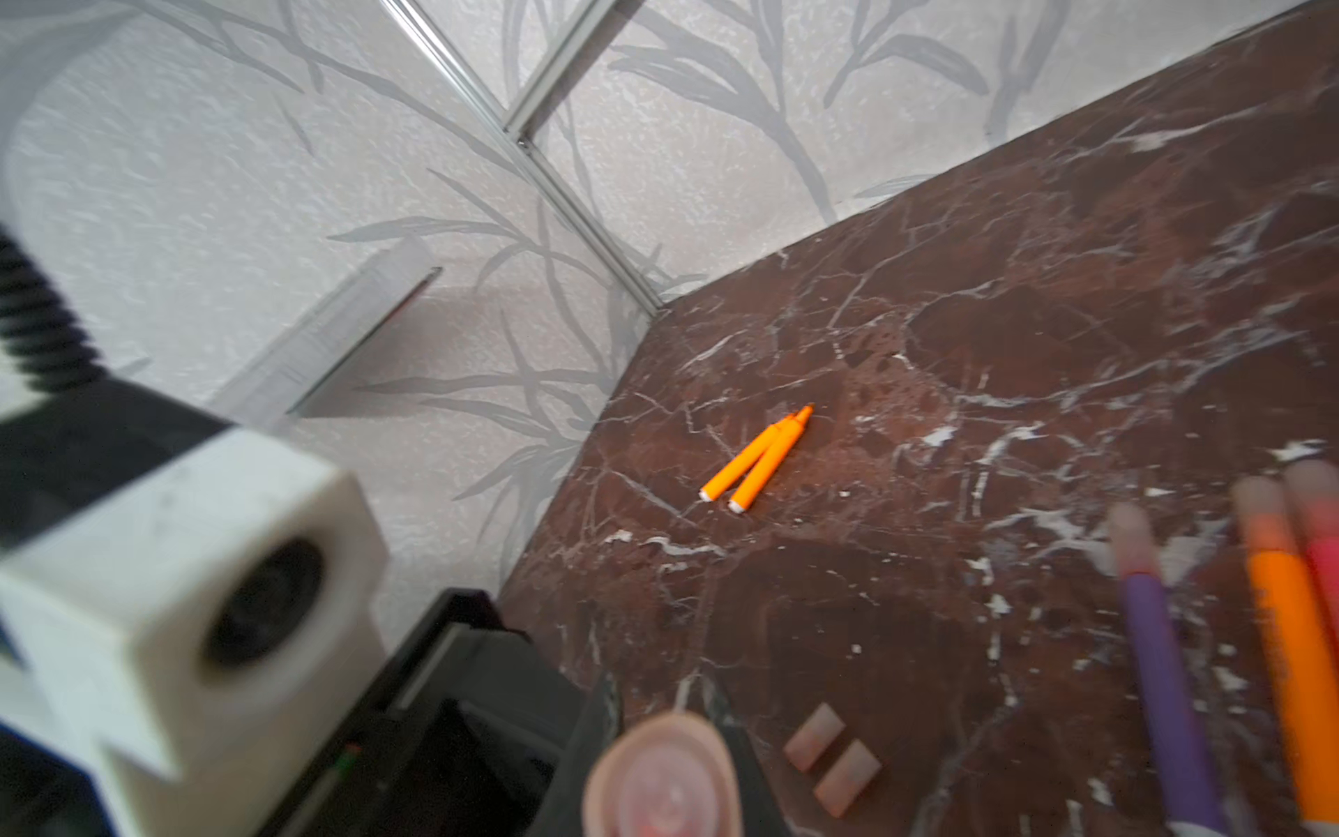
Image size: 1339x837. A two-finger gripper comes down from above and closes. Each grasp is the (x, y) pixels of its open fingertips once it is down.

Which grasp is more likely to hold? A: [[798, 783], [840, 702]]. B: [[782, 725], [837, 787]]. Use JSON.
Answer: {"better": "A", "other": "blocked"}

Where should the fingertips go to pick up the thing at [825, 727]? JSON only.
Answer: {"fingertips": [[782, 800], [854, 686]]}

